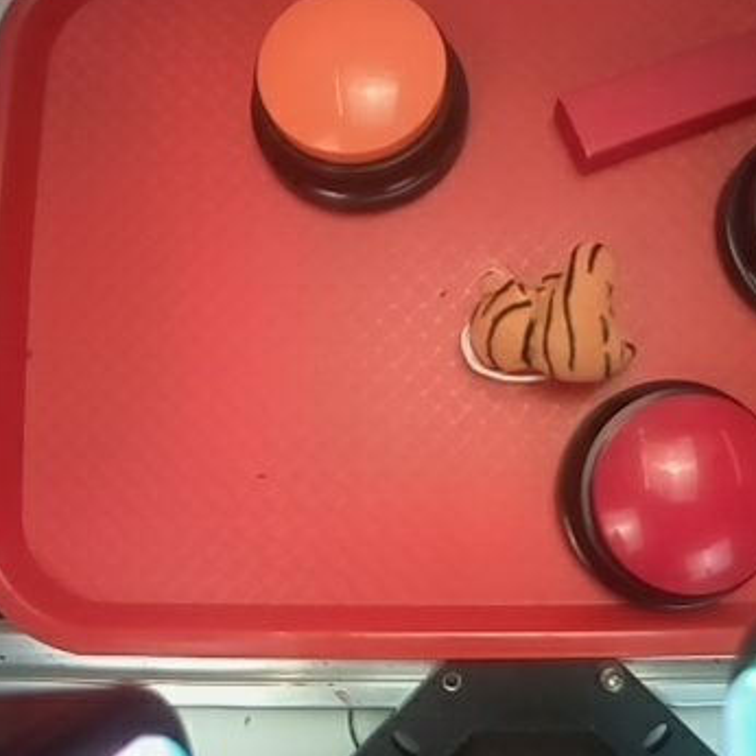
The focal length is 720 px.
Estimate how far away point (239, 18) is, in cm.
29.3
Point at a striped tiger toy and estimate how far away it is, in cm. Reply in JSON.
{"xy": [549, 326], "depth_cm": 25.2}
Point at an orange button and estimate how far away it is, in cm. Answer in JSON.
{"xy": [352, 73], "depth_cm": 25.9}
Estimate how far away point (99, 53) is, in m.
0.29
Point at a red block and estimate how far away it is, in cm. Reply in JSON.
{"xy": [669, 101], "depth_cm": 28.2}
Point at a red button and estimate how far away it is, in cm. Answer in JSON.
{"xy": [687, 486], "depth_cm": 24.8}
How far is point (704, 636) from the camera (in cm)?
27.3
